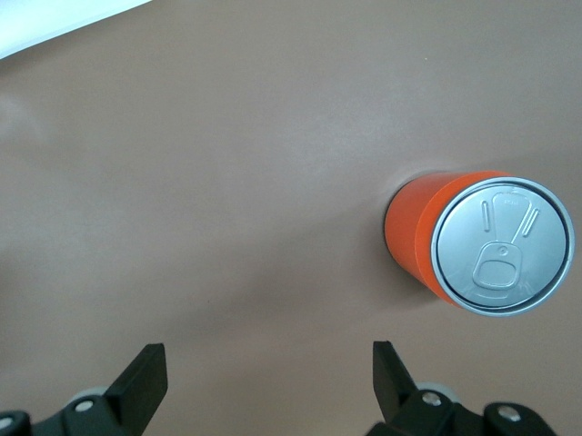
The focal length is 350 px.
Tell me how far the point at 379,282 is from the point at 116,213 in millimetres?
483

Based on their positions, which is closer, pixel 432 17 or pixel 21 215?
pixel 432 17

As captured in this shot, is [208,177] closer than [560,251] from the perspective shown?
No

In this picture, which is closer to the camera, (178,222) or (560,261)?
(560,261)

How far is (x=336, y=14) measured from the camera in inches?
22.51

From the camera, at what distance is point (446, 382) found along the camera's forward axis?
64.5 centimetres

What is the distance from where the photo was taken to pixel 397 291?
62.6cm

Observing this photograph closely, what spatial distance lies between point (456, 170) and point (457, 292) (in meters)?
0.26

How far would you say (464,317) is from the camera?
62.8 centimetres

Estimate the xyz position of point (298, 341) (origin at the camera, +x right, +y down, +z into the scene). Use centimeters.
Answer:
(1.0, 22.3, 64.3)

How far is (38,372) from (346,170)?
2.271 feet

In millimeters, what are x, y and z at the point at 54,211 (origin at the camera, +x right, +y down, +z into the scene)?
(-429, -15, 626)

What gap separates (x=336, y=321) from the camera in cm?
63.6

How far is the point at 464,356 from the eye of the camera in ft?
2.09

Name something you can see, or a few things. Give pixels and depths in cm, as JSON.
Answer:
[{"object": "orange-red can", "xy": [482, 240], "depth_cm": 40.5}]

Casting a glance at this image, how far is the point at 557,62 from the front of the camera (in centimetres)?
56.9

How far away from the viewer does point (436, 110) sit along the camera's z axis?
0.58m

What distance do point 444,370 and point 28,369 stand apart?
782mm
